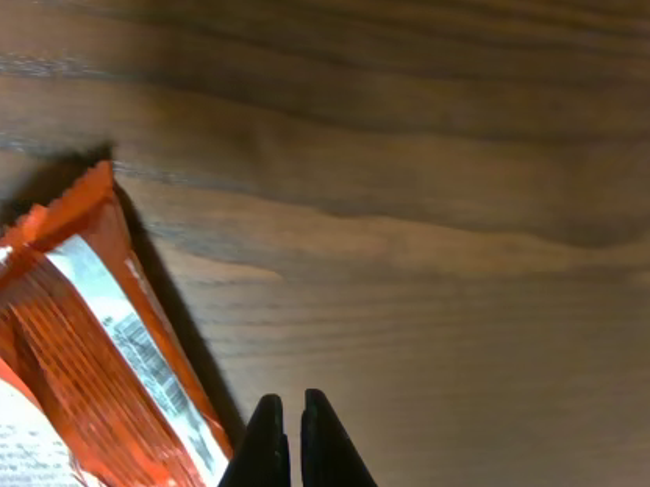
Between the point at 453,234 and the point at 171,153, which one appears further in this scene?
the point at 453,234

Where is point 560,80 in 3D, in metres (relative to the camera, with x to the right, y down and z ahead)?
(0.076, -0.053, 0.171)

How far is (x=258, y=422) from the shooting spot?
0.261 ft

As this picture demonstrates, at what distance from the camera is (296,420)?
175 mm

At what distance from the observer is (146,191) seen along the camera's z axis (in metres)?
0.138

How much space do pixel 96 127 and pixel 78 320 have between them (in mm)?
51

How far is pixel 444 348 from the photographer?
186 mm

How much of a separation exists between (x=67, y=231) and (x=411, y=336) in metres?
0.117

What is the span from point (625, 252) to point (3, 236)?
21.0 centimetres

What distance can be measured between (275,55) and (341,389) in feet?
0.364

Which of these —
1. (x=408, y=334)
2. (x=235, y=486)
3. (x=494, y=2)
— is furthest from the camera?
(x=408, y=334)

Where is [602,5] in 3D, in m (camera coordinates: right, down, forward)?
(0.088, -0.076, 0.169)

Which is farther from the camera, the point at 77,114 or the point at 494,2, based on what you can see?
the point at 494,2

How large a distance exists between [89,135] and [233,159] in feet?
0.127

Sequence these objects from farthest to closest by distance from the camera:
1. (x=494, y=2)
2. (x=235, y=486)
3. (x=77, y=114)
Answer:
(x=494, y=2) > (x=77, y=114) > (x=235, y=486)

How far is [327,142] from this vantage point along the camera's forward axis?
0.151 m

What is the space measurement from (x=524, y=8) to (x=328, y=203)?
84 millimetres

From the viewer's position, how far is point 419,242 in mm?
171

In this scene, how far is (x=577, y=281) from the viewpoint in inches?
7.78

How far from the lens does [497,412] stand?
0.667 ft

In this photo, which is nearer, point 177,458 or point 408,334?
point 177,458

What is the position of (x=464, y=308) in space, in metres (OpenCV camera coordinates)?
(0.049, 0.023, 0.184)

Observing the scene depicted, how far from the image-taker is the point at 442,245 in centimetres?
17.4
